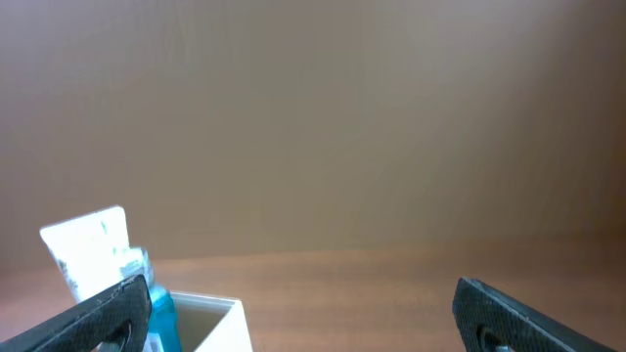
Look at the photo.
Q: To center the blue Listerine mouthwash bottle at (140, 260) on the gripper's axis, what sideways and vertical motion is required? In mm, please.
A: To center the blue Listerine mouthwash bottle at (140, 260) on the tool axis, the gripper moves 173 millimeters to the left and 140 millimeters down.
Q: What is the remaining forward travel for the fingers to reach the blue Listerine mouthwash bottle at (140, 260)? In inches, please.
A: Roughly 7.1 inches.
